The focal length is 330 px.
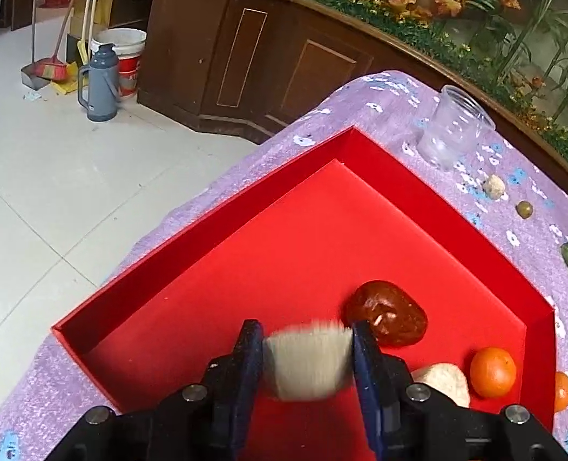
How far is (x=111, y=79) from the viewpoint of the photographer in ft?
4.20

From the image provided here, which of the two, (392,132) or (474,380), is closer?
(474,380)

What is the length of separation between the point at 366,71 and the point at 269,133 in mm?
563

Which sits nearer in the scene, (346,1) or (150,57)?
(346,1)

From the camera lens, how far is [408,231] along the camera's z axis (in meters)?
0.24

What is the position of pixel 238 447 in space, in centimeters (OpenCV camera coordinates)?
(-1.2, 5.3, 6.9)

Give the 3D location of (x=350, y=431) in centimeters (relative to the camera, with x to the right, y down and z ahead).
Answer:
(2.9, 9.2, 13.0)

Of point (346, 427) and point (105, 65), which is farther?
point (105, 65)

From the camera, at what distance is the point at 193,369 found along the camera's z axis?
12.6cm

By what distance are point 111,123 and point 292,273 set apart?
1577 mm

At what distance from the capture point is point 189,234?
0.13 metres

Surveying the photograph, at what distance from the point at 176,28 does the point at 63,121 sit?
0.70m

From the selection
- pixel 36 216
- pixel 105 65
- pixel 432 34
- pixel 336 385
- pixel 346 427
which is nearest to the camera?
pixel 336 385

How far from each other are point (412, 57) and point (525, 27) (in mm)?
511

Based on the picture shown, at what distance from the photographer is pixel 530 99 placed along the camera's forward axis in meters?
1.00

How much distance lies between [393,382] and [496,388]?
0.13 metres

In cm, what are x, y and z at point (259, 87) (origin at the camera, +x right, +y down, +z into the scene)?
(-11.8, -65.4, 142.2)

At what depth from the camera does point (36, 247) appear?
2.935 feet

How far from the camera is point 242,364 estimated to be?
93 millimetres

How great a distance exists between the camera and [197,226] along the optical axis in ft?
0.45

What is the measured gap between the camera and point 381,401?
0.239ft

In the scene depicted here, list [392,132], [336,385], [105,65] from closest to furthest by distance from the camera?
1. [336,385]
2. [392,132]
3. [105,65]

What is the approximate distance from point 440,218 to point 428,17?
1.21 metres
